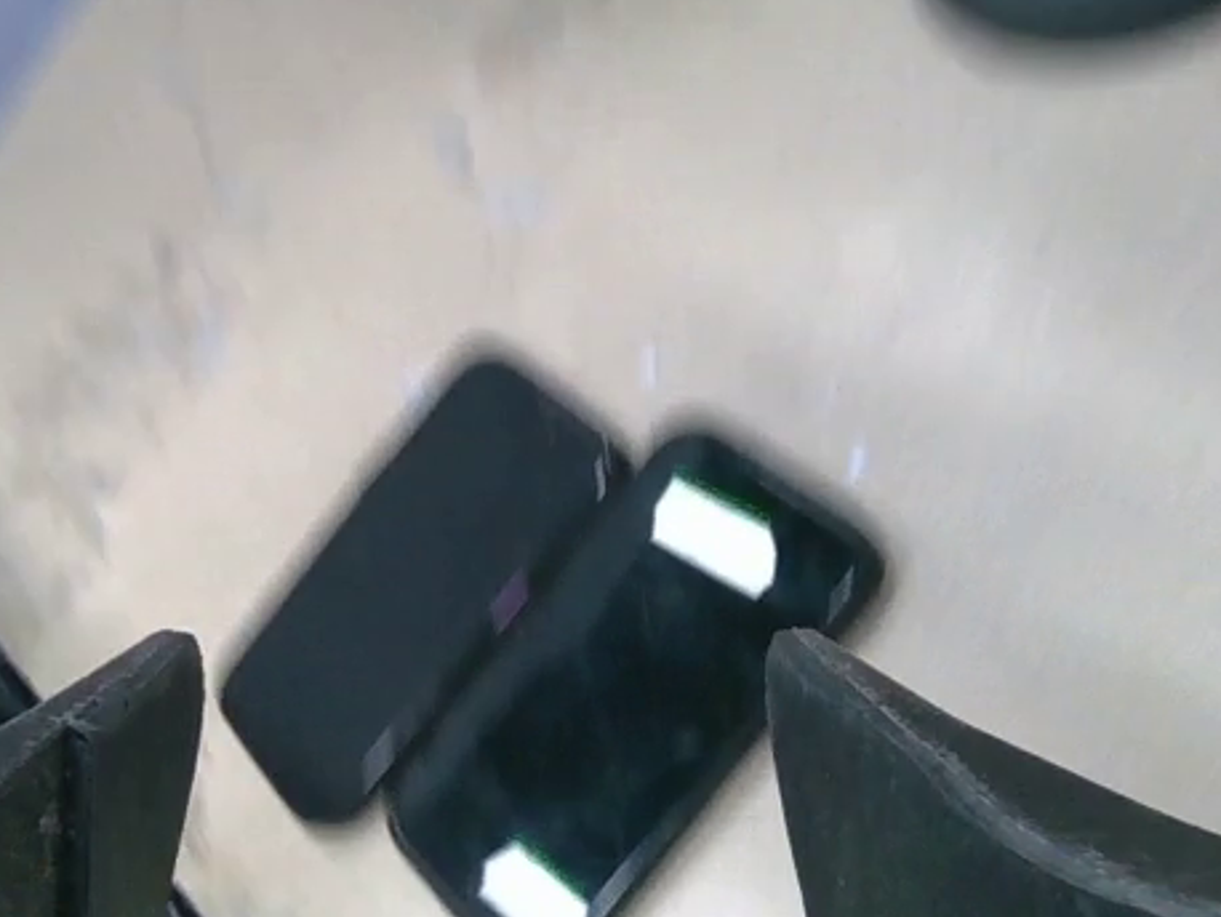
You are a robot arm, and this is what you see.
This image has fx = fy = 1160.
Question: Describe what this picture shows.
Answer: Two dark, phone-like objects, one glossy and one matte, lie side by side on a blurry beige surface between the dark fingers of a gripper.

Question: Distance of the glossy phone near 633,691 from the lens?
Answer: I'd estimate 12.3 inches.

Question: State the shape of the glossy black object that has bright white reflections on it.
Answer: Rectangular with rounded corners

